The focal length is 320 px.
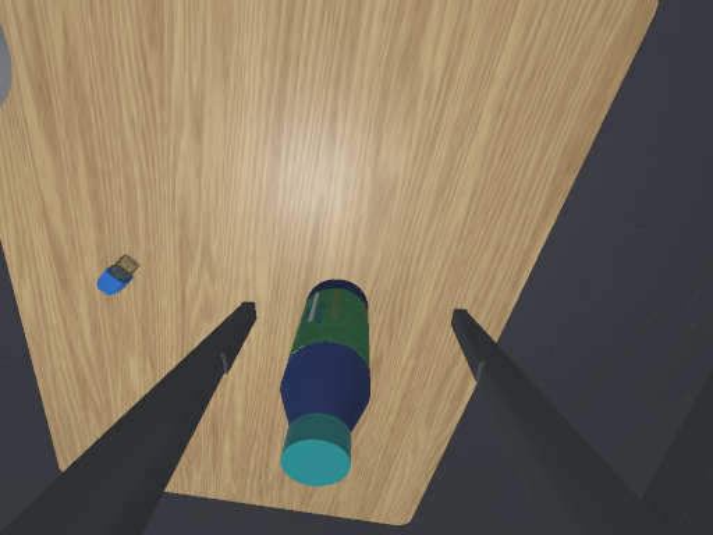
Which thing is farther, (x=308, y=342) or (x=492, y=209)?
(x=492, y=209)

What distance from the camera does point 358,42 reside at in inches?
7.20

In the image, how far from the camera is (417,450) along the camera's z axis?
12.64 inches

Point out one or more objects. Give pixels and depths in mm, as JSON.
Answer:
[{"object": "bottle", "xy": [326, 383], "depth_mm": 154}, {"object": "plug", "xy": [117, 275], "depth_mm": 232}]

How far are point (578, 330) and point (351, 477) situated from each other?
263 mm

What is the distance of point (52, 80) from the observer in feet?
0.634

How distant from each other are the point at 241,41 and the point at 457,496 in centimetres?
45.1

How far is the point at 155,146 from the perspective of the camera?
0.208m

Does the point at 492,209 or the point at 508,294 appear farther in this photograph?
the point at 508,294

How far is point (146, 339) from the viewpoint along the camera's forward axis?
271mm

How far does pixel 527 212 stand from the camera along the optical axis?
221 millimetres

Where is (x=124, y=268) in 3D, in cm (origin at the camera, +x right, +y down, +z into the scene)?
(-16.5, 0.1, 23.0)

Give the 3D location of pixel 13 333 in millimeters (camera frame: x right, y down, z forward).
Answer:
(-291, 56, 273)

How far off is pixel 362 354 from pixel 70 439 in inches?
13.63

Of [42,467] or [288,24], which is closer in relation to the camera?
[288,24]

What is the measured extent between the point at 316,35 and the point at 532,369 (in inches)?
11.68

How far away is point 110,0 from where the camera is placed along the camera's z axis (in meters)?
0.177

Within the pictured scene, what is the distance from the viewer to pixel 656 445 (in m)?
0.315
